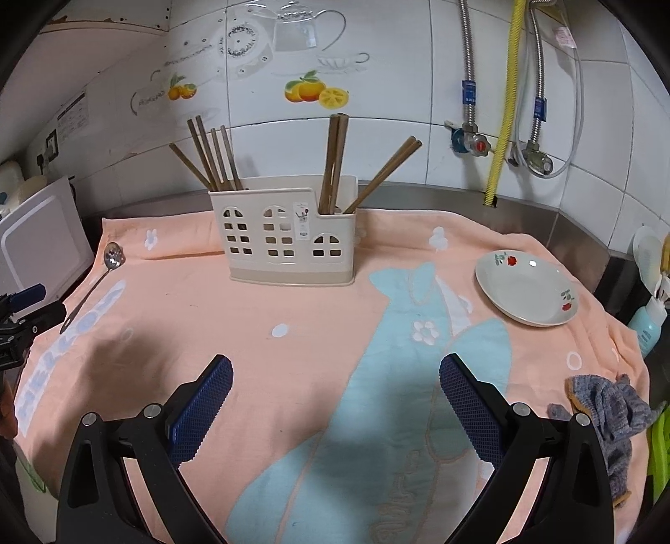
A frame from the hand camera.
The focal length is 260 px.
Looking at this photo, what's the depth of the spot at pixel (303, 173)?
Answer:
Roughly 40.1 cm.
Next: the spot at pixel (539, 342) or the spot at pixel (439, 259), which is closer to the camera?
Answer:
The spot at pixel (539, 342).
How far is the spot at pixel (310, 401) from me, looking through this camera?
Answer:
Roughly 22.5 cm.
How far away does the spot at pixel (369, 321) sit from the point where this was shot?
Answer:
Roughly 31.0 cm.
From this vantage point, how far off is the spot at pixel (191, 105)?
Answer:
Roughly 31.8 cm.
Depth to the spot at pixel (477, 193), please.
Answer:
Roughly 37.6 cm.
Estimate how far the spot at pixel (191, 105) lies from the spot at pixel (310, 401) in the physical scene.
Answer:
Roughly 49.0 cm.
